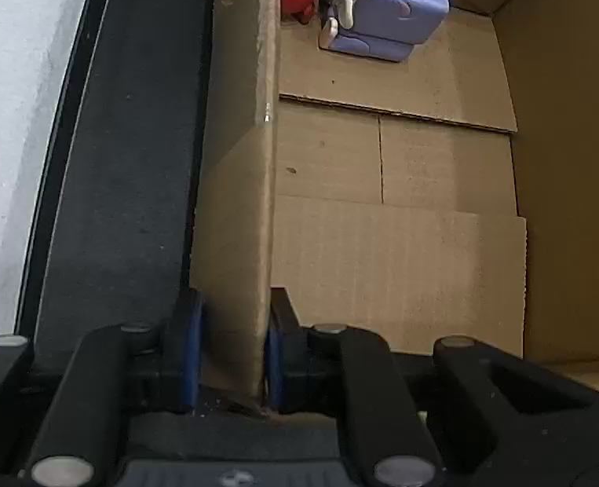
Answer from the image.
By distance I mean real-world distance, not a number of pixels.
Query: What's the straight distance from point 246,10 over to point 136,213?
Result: 9.8 centimetres
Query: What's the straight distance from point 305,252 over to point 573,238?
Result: 11.8 centimetres
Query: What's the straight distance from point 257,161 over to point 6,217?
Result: 12.3 centimetres
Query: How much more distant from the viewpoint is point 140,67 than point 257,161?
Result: 9.2 centimetres
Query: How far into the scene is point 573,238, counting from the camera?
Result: 23.7 centimetres
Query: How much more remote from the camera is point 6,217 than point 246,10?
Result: 4.5 centimetres
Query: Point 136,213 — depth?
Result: 22.5 centimetres
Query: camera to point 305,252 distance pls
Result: 22.9 centimetres
